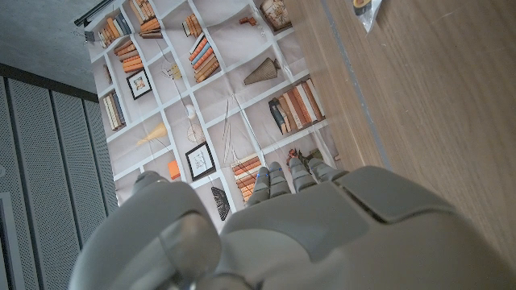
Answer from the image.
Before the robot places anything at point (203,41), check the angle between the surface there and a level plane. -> Approx. 85°.
